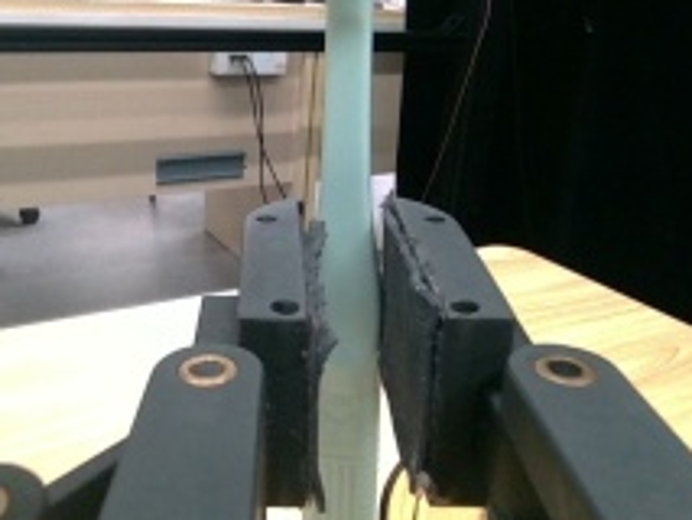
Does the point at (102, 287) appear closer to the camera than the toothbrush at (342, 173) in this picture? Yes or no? No
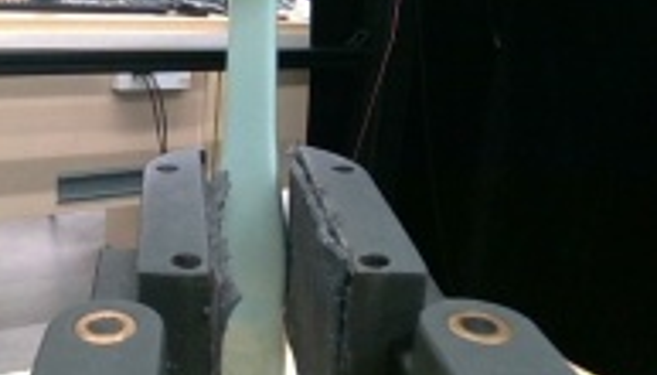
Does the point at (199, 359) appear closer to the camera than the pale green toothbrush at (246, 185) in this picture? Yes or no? Yes
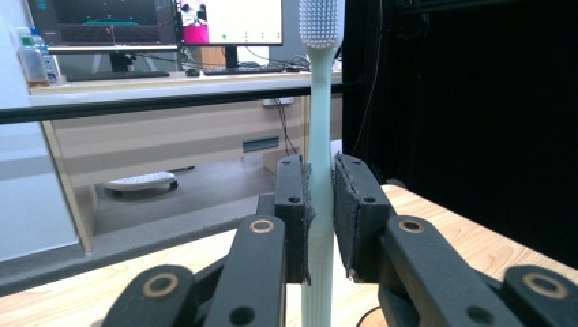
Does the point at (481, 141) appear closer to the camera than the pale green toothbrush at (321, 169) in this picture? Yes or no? No
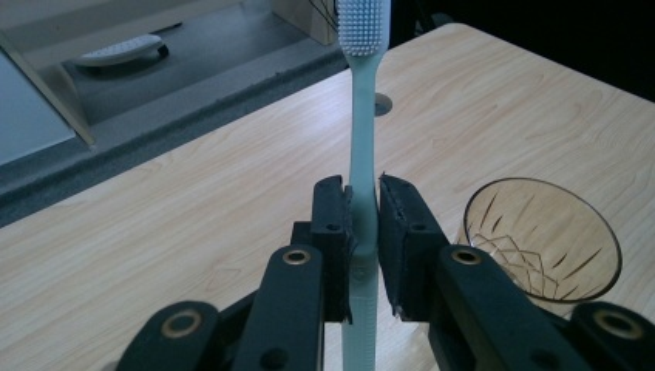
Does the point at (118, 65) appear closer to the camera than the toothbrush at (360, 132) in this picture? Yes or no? No
